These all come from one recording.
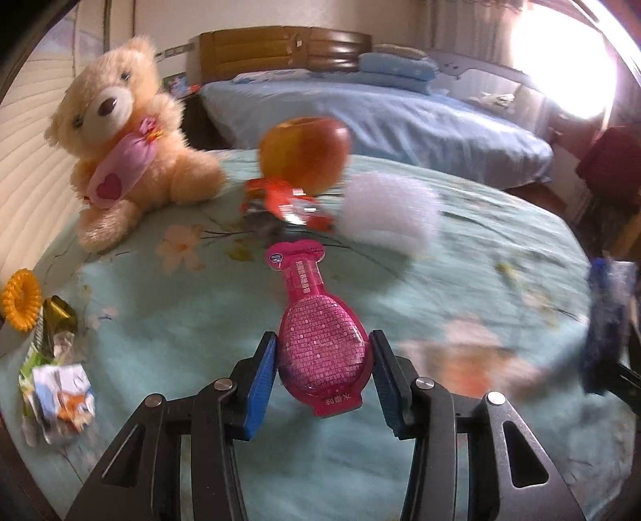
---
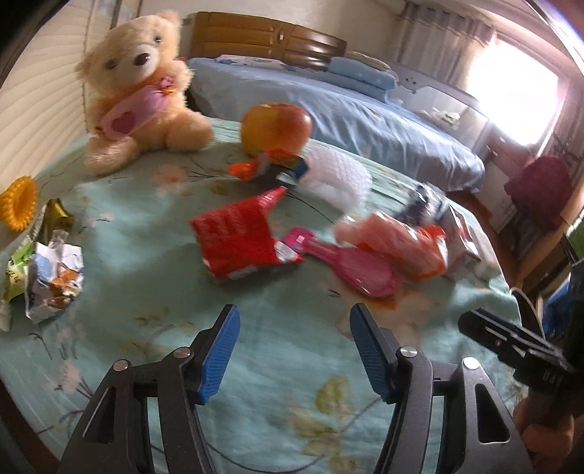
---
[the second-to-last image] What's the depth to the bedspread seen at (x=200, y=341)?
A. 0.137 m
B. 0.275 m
A. 0.137 m
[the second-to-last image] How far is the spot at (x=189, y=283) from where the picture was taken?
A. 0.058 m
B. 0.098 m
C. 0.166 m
C. 0.166 m
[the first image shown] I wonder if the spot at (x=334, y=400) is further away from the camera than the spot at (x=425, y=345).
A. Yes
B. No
B. No
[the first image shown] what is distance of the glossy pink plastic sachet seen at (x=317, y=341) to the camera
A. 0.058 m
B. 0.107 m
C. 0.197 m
B. 0.107 m
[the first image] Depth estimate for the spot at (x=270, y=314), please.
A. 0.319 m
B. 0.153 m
B. 0.153 m
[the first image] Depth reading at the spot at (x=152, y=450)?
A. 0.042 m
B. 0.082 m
A. 0.042 m
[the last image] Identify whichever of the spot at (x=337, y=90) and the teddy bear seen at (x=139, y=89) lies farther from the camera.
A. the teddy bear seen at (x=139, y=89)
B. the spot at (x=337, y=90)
B. the spot at (x=337, y=90)
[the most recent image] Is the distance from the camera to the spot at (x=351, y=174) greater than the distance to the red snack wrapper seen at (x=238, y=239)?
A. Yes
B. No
A. Yes
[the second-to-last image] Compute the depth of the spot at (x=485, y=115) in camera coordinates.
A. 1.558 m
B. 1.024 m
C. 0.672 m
B. 1.024 m
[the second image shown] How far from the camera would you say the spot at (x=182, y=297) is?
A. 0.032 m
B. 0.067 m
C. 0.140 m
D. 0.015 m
C. 0.140 m
